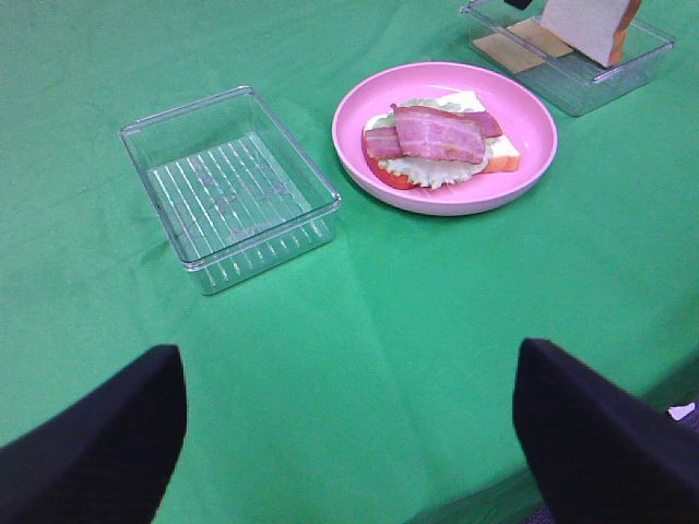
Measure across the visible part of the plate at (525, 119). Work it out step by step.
True span ≈ 20.8 cm
Opposite edges: (333, 138), (557, 138)
Apparent span = 557 - 333 = 224 px
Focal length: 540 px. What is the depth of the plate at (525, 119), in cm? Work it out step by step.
Distance = focal length · true span / apparent span = 540 · 20.8 / 224 = 50.1 cm
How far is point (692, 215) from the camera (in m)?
0.474
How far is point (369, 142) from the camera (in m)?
0.507
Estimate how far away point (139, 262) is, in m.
0.456
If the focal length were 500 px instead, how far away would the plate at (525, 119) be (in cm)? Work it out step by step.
Distance = focal length · true span / apparent span = 500 · 20.8 / 224 = 46.4 cm
